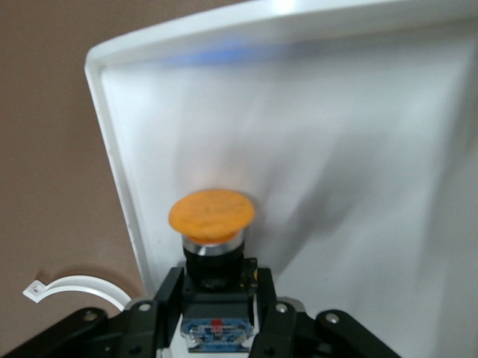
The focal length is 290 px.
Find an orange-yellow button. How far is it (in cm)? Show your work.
Location: (210, 216)
Edge pixels: (169, 216), (253, 216)
Apparent size = 253 - 169 = 84 px
Physical size ≈ 3.8 cm
Distance from the camera = focal length × physical size / apparent size = 290 × 3.8 / 84 = 13.1 cm
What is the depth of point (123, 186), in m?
0.147
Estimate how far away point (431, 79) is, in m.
0.117
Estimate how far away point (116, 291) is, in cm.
42.9
